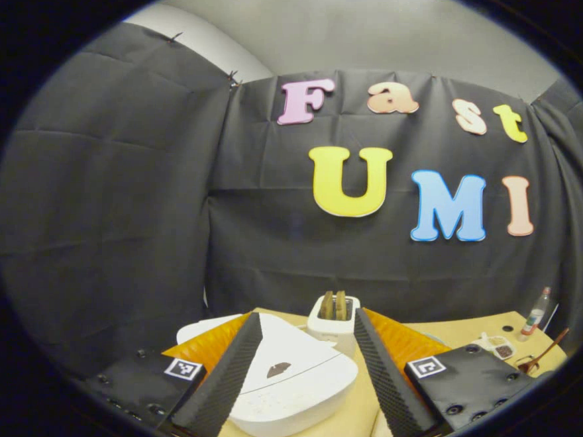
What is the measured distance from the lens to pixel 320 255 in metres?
0.847

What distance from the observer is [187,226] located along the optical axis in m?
0.929

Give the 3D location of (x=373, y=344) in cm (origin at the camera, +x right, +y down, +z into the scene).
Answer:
(4.4, 7.9, 9.0)

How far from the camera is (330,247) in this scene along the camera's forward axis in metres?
0.836

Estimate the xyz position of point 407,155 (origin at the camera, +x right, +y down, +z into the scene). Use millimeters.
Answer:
(472, -301, 744)

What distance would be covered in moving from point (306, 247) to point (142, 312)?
793 millimetres

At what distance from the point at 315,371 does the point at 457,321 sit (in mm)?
724

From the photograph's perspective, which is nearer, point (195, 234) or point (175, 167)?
point (175, 167)

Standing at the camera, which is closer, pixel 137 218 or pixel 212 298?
pixel 137 218

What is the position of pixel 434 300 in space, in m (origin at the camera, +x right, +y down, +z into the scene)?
(0.576, 0.377, 0.653)

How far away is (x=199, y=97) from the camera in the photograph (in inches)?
35.56

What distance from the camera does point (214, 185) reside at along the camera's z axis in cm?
106.4

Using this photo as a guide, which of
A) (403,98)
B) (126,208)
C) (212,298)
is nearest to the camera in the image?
(126,208)

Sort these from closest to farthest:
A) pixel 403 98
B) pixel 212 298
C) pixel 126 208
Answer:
pixel 126 208 → pixel 403 98 → pixel 212 298

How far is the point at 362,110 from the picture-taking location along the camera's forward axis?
825mm

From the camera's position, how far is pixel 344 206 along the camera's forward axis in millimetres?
816

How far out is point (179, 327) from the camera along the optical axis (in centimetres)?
79.8

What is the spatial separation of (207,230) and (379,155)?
92.0 cm

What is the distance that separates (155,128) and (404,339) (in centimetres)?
104.7

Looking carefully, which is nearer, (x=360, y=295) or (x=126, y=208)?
(x=126, y=208)

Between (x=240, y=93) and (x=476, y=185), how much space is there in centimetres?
142.3

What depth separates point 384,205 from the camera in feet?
2.531

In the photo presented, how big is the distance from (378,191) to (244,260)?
2.250 feet
